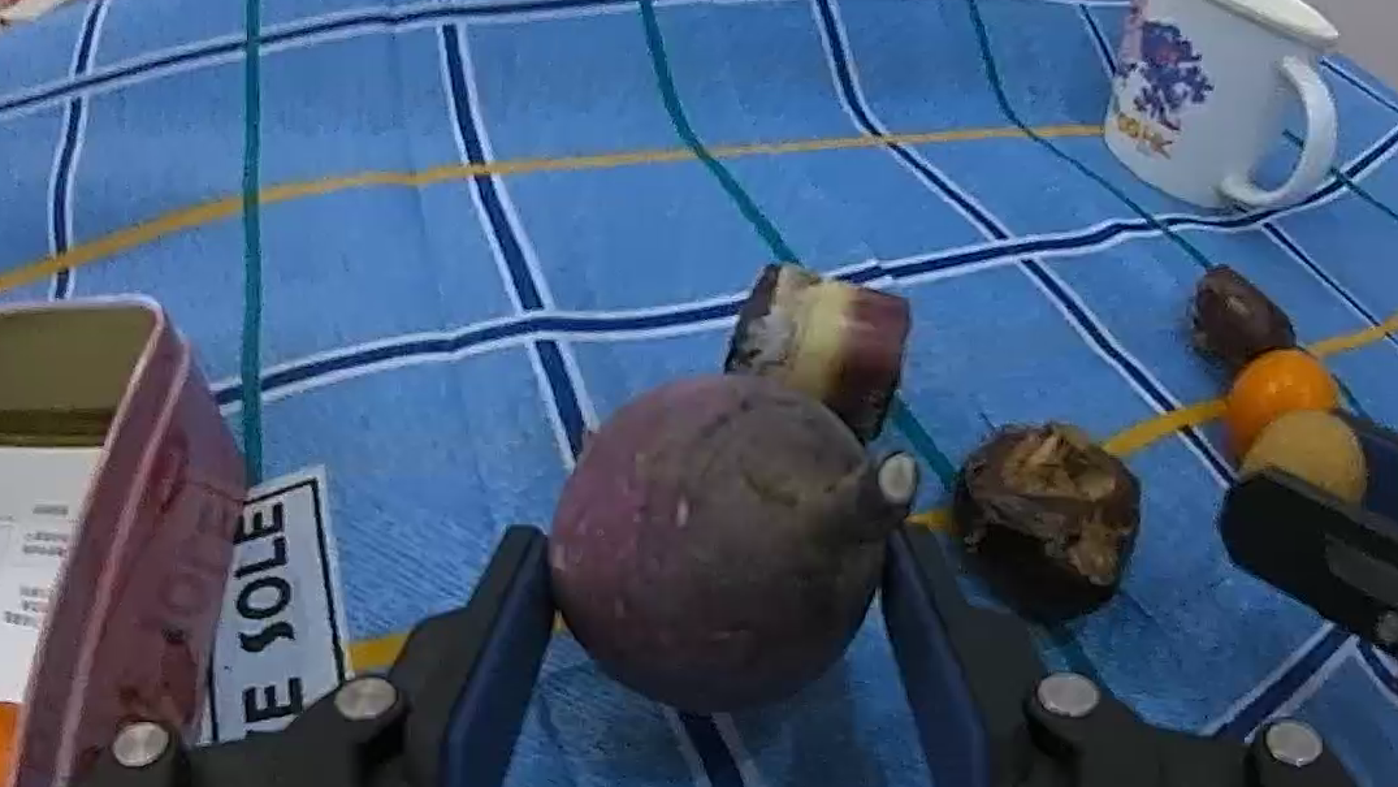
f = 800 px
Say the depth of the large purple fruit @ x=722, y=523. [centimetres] Estimated at 9.6 centimetres.
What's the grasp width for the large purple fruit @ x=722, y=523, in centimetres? I'd estimate 4.4 centimetres.
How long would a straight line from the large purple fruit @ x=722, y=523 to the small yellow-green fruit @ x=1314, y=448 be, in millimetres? Approximately 105 millimetres.
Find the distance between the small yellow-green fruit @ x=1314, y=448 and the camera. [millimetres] About 110 millimetres from the camera.
